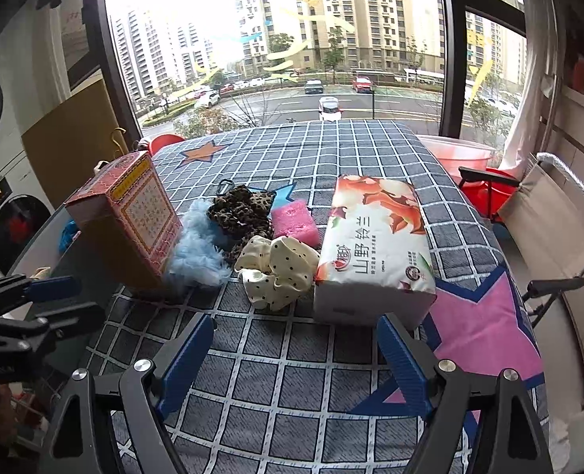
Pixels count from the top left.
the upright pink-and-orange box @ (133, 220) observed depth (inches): 7
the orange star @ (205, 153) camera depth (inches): 22
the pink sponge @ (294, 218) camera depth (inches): 11
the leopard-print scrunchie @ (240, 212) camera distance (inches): 11
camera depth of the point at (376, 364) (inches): 7
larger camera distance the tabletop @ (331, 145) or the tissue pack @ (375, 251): tabletop
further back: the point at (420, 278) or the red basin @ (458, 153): red basin @ (458, 153)
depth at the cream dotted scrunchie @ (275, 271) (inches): 8
